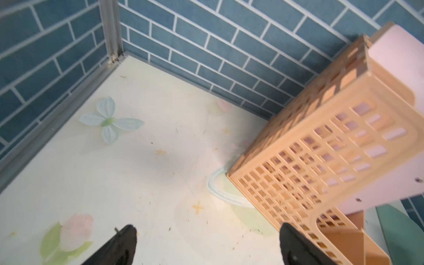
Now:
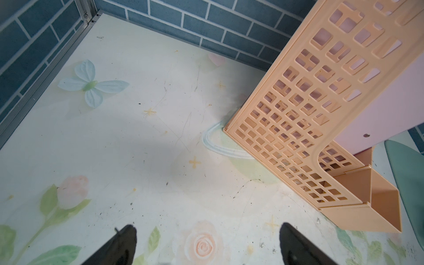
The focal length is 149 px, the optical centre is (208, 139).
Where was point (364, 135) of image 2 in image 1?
[356, 199]
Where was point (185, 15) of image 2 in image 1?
[201, 66]
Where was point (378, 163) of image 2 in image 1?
[369, 220]
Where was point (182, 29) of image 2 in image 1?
[196, 75]
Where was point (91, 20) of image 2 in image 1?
[117, 59]
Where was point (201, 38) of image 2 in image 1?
[212, 84]
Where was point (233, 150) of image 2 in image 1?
[235, 198]
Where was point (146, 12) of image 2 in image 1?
[167, 59]
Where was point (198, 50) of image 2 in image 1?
[208, 95]
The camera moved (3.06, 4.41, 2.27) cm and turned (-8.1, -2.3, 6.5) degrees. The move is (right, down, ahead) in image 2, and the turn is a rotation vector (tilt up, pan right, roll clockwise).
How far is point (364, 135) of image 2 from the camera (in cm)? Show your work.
In image 1: (356, 199)
Lens distortion: small, but non-square pixels can throw off triangulation
Estimated depth ≈ 29.8 cm
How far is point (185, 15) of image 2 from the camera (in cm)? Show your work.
In image 1: (201, 66)
Lens distortion: small, but non-square pixels can throw off triangulation
Estimated depth ≈ 41.2 cm
